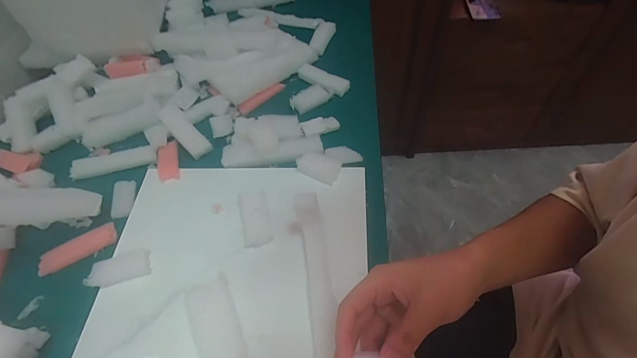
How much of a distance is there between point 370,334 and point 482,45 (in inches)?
37.98

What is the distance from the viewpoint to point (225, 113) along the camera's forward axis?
1.687ft

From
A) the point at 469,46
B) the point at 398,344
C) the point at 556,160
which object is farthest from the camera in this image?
the point at 556,160

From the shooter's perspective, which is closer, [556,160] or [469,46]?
[469,46]

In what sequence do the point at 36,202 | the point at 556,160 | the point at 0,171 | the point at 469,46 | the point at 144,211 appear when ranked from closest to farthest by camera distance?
the point at 36,202, the point at 144,211, the point at 0,171, the point at 469,46, the point at 556,160

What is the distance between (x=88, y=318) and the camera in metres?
0.373

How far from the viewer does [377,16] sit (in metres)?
1.015

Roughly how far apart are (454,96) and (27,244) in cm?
119.3

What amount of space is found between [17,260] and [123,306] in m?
0.165

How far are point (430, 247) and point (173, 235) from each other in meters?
0.945

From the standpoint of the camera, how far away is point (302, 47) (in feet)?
1.891

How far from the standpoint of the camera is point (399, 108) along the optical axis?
4.098ft

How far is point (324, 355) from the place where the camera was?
1.088ft

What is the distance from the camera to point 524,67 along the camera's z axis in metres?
1.070

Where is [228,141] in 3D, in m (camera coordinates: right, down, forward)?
(-0.133, -0.054, 0.506)

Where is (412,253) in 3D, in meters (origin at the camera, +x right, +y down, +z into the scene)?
(0.314, 0.249, 1.146)

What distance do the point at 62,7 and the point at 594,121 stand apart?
1522mm

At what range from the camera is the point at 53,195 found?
1.321 ft

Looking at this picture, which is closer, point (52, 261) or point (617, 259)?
point (617, 259)

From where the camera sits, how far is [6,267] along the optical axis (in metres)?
0.411

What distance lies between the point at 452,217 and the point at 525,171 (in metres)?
0.352

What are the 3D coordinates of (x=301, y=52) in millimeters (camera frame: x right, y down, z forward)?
(-28, -210, 570)
